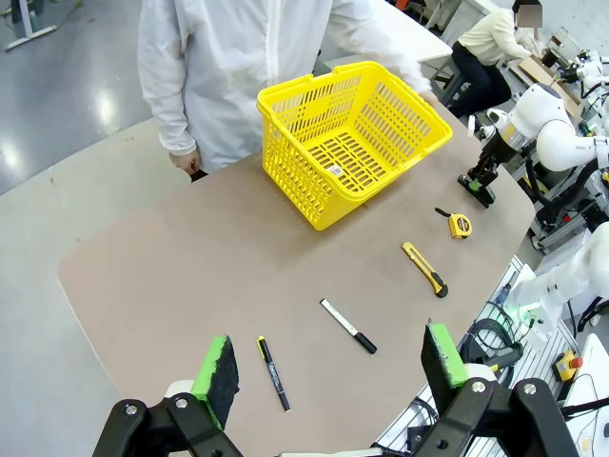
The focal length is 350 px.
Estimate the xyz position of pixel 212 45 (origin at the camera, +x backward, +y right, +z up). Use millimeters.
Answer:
(-546, -163, 337)

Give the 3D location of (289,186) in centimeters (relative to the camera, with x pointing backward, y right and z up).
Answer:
(-64.7, -2.5, 8.6)

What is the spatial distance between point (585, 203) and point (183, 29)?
8.430 feet

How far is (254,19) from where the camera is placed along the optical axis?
53.7 cm

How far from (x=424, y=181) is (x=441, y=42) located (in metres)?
1.023

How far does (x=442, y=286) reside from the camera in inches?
27.27

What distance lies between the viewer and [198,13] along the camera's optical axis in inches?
19.23

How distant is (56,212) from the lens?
1420 millimetres

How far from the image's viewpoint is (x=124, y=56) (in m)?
2.034

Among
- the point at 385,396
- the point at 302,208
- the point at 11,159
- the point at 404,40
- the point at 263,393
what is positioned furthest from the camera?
the point at 11,159

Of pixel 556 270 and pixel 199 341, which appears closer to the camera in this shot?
pixel 199 341

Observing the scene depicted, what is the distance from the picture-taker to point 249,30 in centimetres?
55.3

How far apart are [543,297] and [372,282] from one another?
59.5 cm

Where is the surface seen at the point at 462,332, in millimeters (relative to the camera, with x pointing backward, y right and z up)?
(-668, 345, -218)

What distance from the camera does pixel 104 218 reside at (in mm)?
1494

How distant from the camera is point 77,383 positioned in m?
1.125

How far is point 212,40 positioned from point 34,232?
4.762 ft

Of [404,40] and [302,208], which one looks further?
[404,40]

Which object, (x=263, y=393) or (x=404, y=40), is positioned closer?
(x=263, y=393)

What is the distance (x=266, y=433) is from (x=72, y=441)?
1164mm

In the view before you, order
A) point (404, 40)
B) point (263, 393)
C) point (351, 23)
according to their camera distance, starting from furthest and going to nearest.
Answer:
point (404, 40) > point (351, 23) > point (263, 393)

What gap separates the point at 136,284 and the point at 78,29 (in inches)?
110.70

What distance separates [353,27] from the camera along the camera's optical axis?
0.723 m
